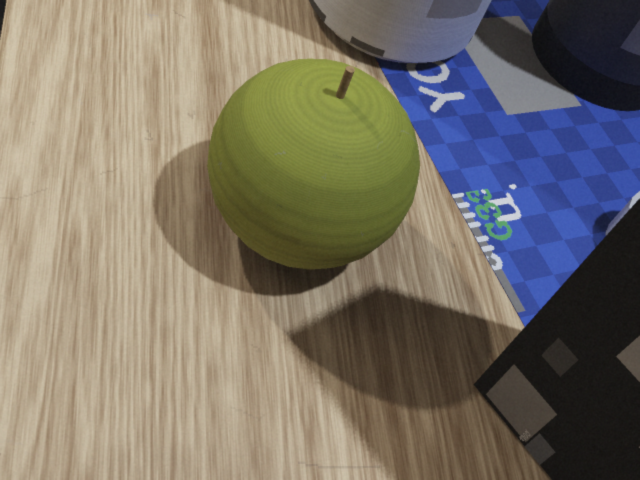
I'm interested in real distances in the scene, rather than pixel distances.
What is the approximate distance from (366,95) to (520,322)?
0.10 meters

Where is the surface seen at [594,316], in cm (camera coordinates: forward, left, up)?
(21.1, -6.8, -1.9)

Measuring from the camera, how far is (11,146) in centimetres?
26.9

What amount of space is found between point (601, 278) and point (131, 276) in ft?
0.44

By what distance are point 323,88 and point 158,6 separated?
120 millimetres

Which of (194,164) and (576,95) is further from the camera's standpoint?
(576,95)

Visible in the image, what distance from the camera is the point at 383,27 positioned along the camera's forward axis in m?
0.32

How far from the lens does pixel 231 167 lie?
235 millimetres

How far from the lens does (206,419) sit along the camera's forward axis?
0.763 feet

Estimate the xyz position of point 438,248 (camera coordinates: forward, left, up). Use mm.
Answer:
(290, -40, -3)

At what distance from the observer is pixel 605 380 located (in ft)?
0.71

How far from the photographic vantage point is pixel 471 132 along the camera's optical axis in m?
0.33

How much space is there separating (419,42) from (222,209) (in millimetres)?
123

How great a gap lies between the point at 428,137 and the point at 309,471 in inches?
5.59

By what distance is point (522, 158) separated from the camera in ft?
1.07

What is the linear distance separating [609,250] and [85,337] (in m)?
0.14

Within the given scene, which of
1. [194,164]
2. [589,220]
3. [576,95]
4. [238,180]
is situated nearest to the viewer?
[238,180]

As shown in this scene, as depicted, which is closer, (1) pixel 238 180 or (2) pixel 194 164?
(1) pixel 238 180

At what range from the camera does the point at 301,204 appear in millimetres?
229

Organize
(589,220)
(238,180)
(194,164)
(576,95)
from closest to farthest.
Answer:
(238,180), (194,164), (589,220), (576,95)

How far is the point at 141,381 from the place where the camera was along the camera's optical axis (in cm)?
23.4

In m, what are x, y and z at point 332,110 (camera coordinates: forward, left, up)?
(0.231, -0.003, 0.035)
